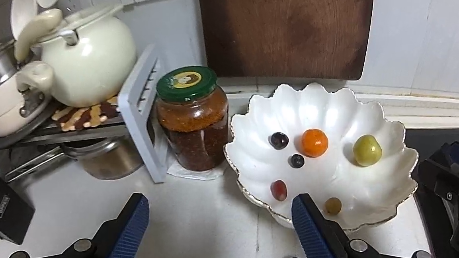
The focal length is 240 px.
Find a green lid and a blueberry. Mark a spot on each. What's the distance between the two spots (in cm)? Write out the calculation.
Green lid: pixel (190, 82), depth ≈ 31.2 cm
Blueberry: pixel (279, 140), depth ≈ 37.6 cm
Difference in the image plane ≈ 15.2 cm
Depth difference = 37.6 − 31.2 = 6.4 cm
Total distance = √(difference in the image plane² + depth difference²) = √(15.2² + 6.4²) = 16.5 cm
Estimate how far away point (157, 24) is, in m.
0.38
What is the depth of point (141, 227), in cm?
10.1
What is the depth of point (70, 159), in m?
0.44
